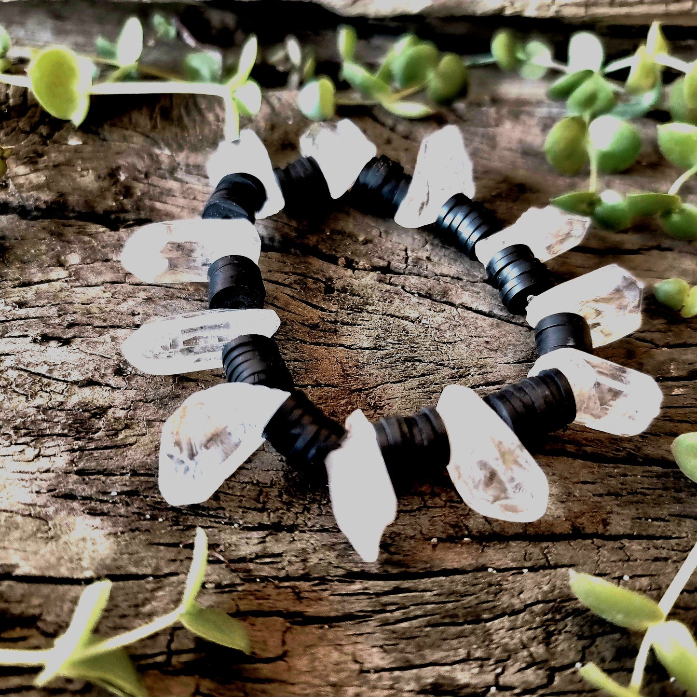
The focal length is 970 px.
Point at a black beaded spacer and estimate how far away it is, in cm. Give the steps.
Location: (535, 405)
Opposite edges: (497, 413), (573, 396)
Size in pixels = √((573 - 497)² + (413 - 396)²) = 78 px
Real size ≈ 1.3 cm
Depth = focal length · real size / size in pixels = 970 · 1.3 / 78 = 16.2 cm
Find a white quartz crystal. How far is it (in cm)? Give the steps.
Location: (194, 338)
Opposite edges: (124, 357), (277, 316)
Size in pixels = √((277 - 124)² + (357 - 316)²) = 158 px
Real size ≈ 2.8 cm
Depth = focal length · real size / size in pixels = 970 · 2.8 / 158 = 17.2 cm
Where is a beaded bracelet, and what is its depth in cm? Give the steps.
Location: (410, 437)
Opposite edges: (125, 266), (652, 378)
Size in pixels = √((652 - 125)² + (378 - 266)²) = 539 px
Real size ≈ 9.5 cm
Depth = focal length · real size / size in pixels = 970 · 9.5 / 539 = 17.1 cm
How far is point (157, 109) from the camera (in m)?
0.21
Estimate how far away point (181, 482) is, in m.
0.16
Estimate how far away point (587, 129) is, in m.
0.20
